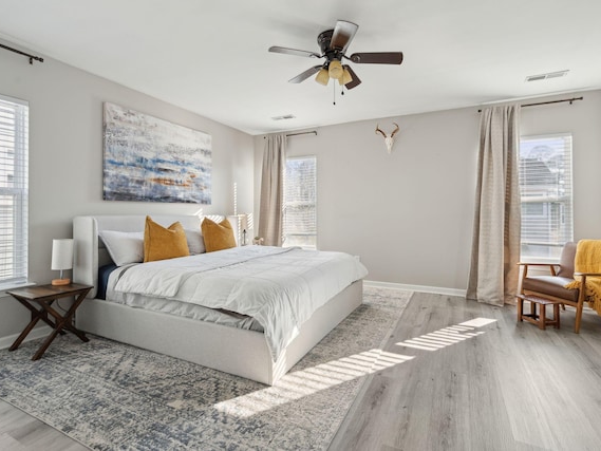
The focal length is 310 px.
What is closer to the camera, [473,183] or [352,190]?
[473,183]

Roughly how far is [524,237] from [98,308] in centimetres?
517

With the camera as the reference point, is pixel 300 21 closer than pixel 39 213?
Yes

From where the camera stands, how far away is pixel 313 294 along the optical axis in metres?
2.65

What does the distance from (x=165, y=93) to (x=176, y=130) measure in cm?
55

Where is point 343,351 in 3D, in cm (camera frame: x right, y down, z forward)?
(38, 109, 270)

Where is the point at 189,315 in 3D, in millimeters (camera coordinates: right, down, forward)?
(-881, 715, 2501)

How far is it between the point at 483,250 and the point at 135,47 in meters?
4.68

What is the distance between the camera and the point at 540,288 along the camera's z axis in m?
3.32

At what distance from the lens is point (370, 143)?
202 inches

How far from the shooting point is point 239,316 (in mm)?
2300

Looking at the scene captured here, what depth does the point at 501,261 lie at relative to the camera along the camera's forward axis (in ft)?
13.5

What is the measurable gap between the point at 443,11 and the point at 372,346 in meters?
2.78

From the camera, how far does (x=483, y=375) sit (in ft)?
7.52

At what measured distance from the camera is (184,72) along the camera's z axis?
11.3ft

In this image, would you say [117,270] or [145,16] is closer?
[145,16]

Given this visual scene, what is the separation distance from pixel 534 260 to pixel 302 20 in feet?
13.5

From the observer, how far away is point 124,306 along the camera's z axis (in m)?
2.85

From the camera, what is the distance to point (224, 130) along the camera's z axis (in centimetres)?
541

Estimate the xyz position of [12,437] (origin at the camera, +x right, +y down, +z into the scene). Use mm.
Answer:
(-1537, 1133, 1691)

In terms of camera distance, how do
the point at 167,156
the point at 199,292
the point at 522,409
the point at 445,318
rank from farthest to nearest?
the point at 167,156 > the point at 445,318 > the point at 199,292 > the point at 522,409

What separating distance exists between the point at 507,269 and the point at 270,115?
13.3 feet

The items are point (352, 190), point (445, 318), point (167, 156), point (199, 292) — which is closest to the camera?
point (199, 292)
